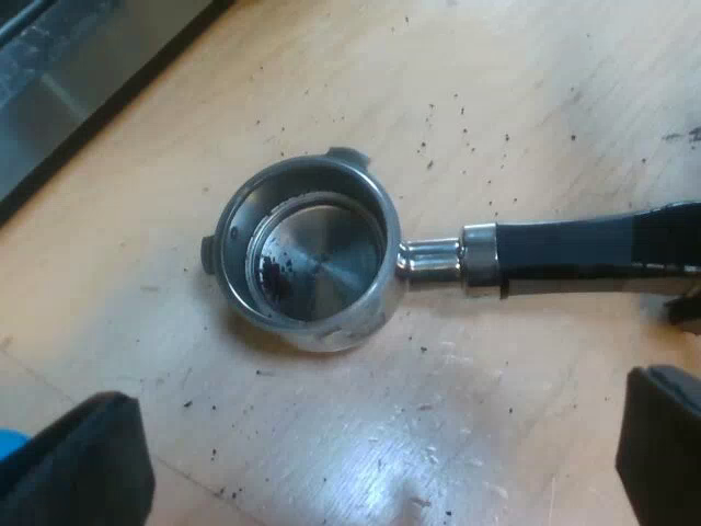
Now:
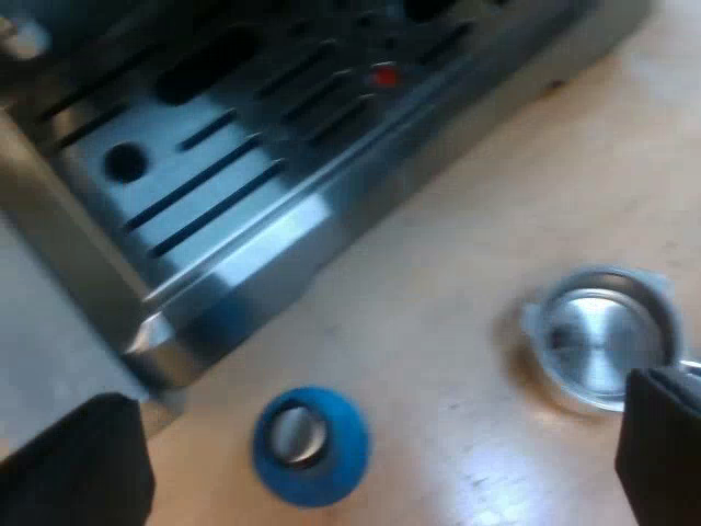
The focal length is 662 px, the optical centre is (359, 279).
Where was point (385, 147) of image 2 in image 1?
[2, 65]
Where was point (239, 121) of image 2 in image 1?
out of view
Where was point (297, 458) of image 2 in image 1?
out of view
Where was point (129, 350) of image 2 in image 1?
out of view
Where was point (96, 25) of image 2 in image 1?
out of view
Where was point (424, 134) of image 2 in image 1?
[60, 42]
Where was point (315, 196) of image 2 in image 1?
out of view
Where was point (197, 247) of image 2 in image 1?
out of view
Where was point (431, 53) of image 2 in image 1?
out of view
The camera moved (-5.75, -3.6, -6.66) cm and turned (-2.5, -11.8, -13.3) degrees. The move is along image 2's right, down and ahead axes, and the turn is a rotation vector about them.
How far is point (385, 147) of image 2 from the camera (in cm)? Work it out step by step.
In image 1: (2, 65)
Lens distortion: small
Corrected for the turn = (2, 65) rotated by (2.5, 11.8, 13.3) degrees = (214, -7)
Disparity in x = 214 - 385 = -171 px
Pixels from centre = 214 - 359 = -145 px
Depth = (focal length × move right - pixels from centre × move ahead) / disparity = (662 × (-5.75) - (-145) × (-6.66)) / (-171) = (-3806.5 - 965.7) / (-171) = -4772.2 / (-171) = 27.9 cm
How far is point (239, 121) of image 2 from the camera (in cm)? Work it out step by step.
In image 1: out of view, so can't triangulate
Estimated depth ≈ 28.1 cm
